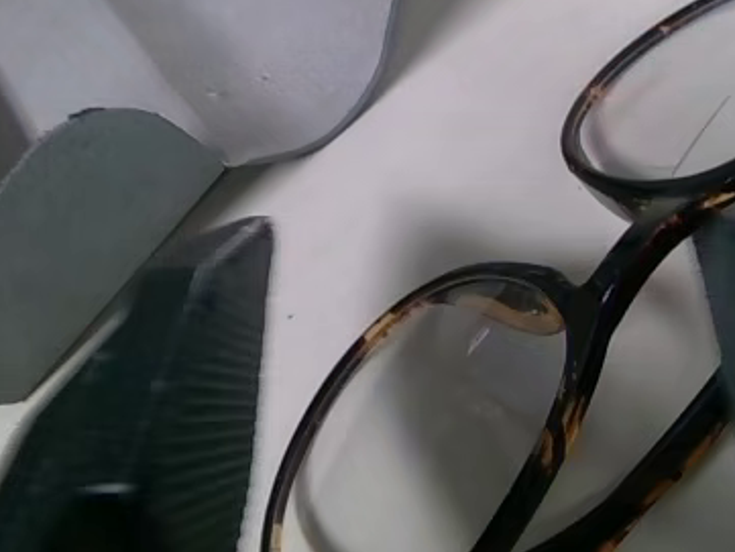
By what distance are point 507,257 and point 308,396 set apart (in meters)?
0.040

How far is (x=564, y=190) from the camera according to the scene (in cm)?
13.2

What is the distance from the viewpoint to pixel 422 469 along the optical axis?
0.124 meters

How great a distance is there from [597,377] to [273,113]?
8.4 centimetres

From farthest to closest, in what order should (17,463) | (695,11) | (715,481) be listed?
(695,11) → (715,481) → (17,463)

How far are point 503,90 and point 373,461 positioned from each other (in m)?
0.069

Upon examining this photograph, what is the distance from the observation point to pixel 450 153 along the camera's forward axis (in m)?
0.144

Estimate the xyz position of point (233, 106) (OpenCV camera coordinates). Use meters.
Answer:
(-0.027, -0.034, 0.163)

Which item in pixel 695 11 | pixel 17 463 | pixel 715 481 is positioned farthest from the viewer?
pixel 695 11

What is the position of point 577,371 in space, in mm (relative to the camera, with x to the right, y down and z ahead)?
(28, 13, 109)

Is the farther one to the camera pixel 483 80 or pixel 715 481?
pixel 483 80

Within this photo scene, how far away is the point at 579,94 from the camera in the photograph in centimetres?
13.7

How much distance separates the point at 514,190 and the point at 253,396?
0.206ft

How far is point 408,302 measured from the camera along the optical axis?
128 millimetres

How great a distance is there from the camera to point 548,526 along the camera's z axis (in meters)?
0.113

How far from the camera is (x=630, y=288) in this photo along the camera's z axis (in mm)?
109

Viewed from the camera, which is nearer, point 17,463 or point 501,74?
point 17,463

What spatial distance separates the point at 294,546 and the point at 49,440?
0.230ft

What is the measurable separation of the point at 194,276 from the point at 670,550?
0.229 feet

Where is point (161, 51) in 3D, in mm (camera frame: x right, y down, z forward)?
(-44, -49, 173)

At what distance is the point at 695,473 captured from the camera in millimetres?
106

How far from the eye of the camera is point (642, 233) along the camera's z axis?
0.110 meters
